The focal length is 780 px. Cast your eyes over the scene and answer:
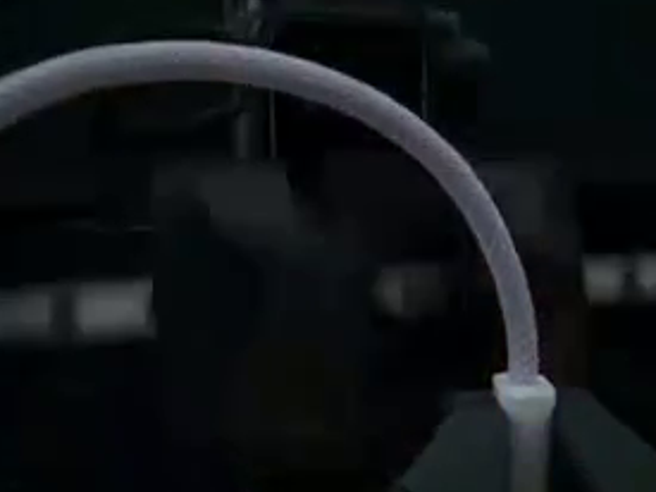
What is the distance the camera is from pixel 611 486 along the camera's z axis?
7.0cm

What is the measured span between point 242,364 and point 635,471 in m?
0.12

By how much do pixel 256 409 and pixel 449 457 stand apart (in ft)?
0.34

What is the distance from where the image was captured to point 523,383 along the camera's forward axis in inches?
3.91

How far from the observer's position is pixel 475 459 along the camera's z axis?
0.08m

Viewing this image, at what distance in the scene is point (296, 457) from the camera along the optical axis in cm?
17.5

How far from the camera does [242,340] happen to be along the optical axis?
0.594 ft

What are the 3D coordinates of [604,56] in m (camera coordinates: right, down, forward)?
(0.394, -0.270, 1.067)

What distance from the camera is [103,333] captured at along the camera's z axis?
195mm

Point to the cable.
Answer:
(156,63)

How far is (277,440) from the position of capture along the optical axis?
17.7 centimetres

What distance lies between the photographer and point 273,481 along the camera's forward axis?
0.18 meters

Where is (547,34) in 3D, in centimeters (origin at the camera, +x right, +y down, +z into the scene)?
(31.3, -29.9, 107.8)
